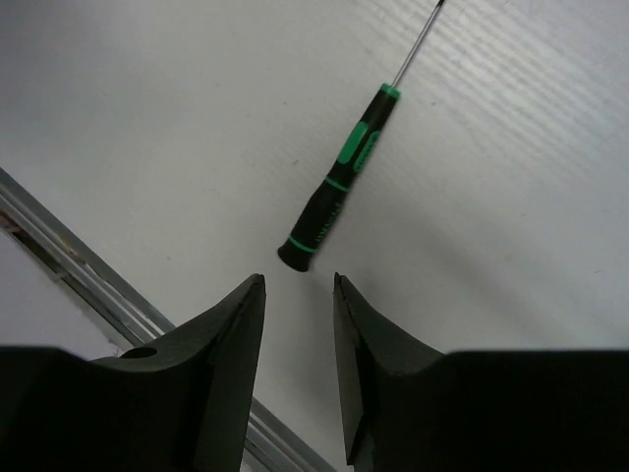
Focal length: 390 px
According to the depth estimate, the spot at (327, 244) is 20.2cm from the camera.
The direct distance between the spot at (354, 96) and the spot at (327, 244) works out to 7.4cm.
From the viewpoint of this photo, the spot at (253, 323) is 12.7cm away.
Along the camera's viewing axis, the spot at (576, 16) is 14.9cm out.
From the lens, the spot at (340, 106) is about 18.4cm away.
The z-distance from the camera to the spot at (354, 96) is 18.1cm.
